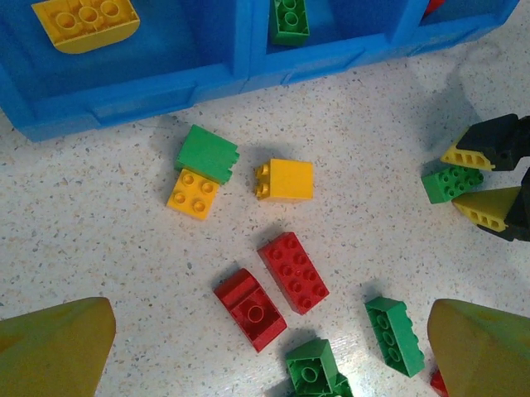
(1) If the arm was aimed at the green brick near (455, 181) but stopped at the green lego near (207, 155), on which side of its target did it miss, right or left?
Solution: left
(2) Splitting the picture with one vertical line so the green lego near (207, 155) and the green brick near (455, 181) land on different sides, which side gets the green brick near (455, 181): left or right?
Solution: right
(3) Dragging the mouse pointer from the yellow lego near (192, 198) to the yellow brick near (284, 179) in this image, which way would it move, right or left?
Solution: right
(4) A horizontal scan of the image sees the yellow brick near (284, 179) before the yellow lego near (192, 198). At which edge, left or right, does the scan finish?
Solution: left
